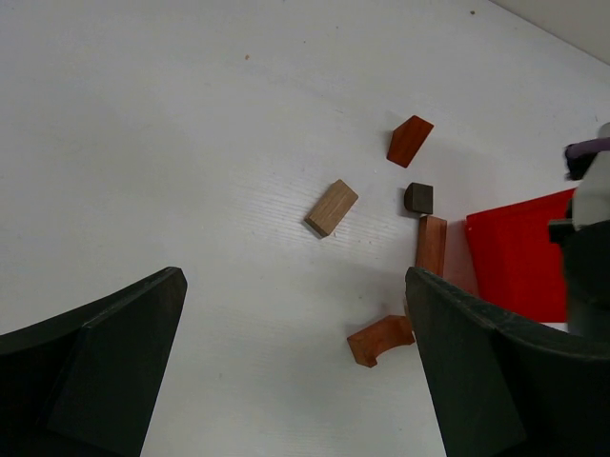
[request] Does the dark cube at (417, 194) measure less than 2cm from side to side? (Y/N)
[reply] N
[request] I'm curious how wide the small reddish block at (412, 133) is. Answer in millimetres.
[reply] roughly 38mm
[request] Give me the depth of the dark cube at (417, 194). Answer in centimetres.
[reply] roughly 43.5cm
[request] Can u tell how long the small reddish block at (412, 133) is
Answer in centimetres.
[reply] roughly 5.7cm
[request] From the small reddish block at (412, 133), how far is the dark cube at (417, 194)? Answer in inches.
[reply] roughly 2.8in
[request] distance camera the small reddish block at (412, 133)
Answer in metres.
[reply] roughly 0.432m
